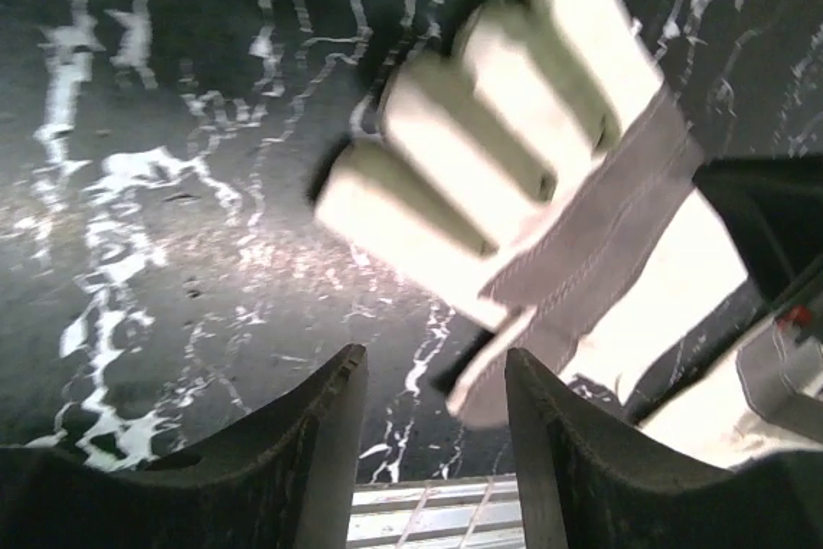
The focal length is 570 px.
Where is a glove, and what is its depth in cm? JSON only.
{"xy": [525, 188], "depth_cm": 23.3}
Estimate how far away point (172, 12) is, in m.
0.164
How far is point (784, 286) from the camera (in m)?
0.255
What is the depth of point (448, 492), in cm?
34.6
